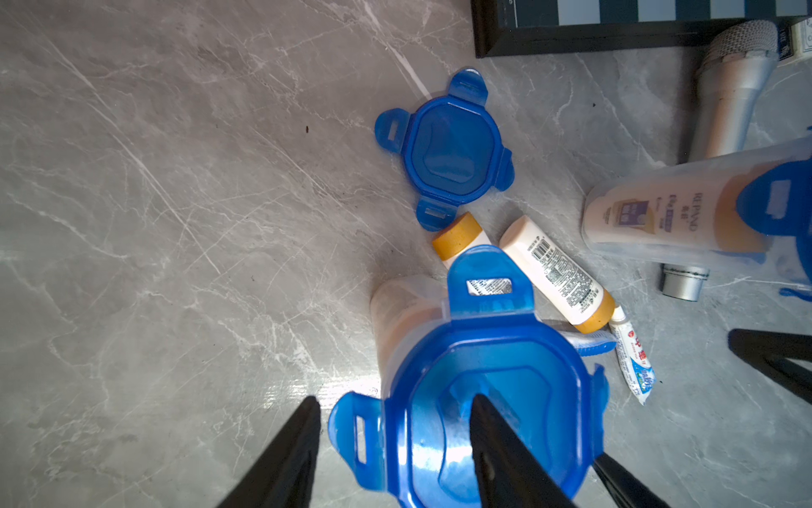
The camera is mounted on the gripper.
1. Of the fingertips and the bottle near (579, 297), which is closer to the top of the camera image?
the bottle near (579, 297)
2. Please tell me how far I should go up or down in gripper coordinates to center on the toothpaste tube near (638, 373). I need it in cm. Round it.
14 centimetres down
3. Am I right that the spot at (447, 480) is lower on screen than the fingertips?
yes
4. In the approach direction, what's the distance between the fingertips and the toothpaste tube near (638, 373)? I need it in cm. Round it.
14 centimetres
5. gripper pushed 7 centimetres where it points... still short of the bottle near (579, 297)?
yes
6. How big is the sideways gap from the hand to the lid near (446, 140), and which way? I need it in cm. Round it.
4 centimetres to the right
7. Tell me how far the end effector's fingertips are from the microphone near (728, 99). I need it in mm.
378 millimetres
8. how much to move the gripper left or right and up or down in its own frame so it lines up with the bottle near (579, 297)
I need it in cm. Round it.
16 centimetres to the right, 6 centimetres down
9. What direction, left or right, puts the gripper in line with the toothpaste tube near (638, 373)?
right
